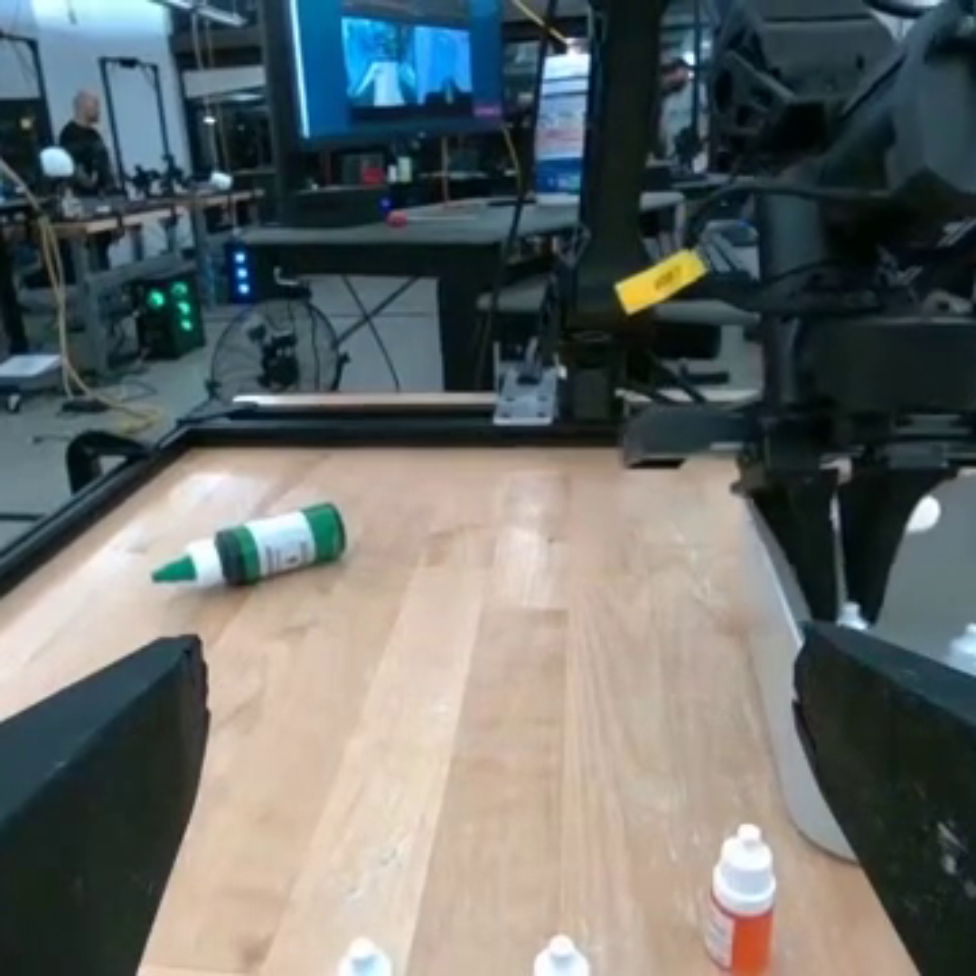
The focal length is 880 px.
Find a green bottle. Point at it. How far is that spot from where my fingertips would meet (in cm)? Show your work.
Where the fingertips would meet: pixel (495, 650), depth ≈ 11.0 cm
Green bottle: pixel (283, 543), depth ≈ 54.4 cm
Forward = object depth - fingertip depth = 54.4 - 11.0 = 43.4 cm
Right of the fingertips ≈ -9.1 cm
Down from the fingertips ≈ 1.0 cm
Distance = sqrt(forward^2 + right^2 + down^2) = sqrt(43.4^2 + (-9.1)^2 + 1.0^2) = 44.4 cm
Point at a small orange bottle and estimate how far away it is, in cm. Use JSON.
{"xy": [741, 898], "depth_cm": 26.0}
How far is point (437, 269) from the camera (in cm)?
115.2
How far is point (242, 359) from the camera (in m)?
3.466
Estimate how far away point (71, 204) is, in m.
3.979
